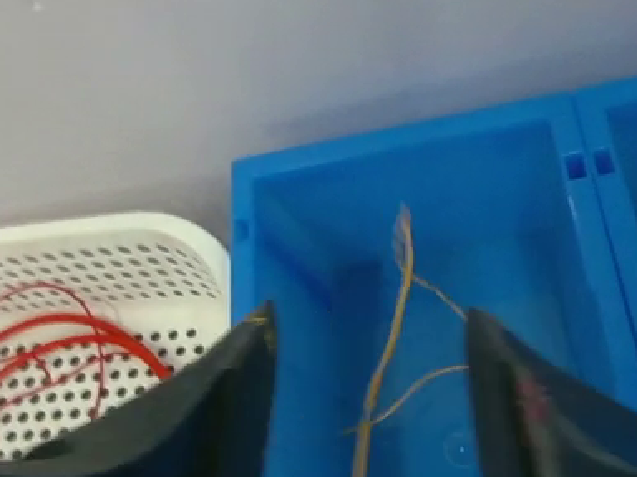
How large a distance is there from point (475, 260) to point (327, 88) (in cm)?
12.7

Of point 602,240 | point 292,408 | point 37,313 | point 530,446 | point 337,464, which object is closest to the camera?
point 530,446

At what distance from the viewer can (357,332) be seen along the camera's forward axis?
35.9cm

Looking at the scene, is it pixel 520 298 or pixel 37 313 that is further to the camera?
pixel 37 313

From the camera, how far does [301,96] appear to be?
1.006 feet

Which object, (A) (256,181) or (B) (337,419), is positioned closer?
(A) (256,181)

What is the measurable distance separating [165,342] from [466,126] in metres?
0.227

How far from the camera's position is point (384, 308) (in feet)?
1.184

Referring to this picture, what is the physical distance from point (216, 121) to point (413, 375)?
0.164 m

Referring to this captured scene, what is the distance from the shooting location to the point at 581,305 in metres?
0.261

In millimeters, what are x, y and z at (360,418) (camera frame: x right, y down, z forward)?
(23, 94, 339)

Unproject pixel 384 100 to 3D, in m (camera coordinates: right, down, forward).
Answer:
(0.032, -0.067, 0.312)

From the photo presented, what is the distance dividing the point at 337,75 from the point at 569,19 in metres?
0.105

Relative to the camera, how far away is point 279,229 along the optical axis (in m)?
0.304

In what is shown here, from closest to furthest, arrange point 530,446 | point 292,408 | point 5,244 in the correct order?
point 530,446 < point 292,408 < point 5,244

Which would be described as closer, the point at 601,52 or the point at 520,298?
the point at 601,52

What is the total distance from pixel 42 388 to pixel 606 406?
0.389m

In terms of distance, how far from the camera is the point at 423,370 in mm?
341

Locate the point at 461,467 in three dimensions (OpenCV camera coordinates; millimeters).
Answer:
(71, 114, 316)

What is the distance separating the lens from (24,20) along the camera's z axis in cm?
25.6

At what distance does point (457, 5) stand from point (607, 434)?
0.224m

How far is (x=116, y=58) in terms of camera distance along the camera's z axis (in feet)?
0.906

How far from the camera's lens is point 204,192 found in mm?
372
